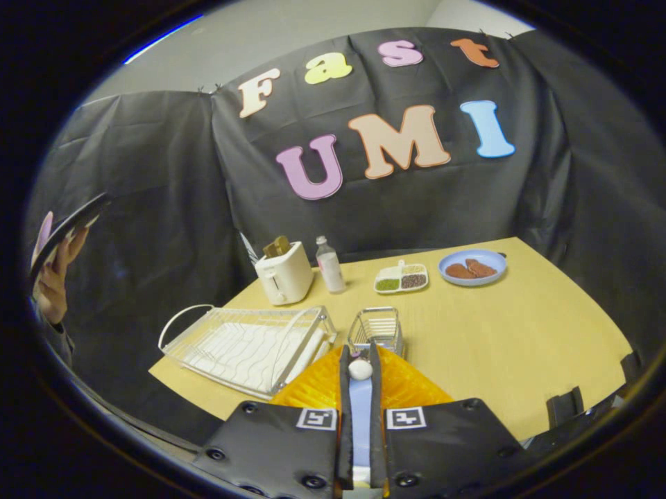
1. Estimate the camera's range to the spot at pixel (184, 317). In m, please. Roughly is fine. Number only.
0.82
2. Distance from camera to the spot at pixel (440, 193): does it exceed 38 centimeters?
Yes.
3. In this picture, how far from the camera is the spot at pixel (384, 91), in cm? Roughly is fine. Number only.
68
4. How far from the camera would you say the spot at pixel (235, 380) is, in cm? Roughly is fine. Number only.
38
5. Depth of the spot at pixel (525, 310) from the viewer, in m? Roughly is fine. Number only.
0.34
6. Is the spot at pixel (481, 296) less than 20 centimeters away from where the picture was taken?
No.
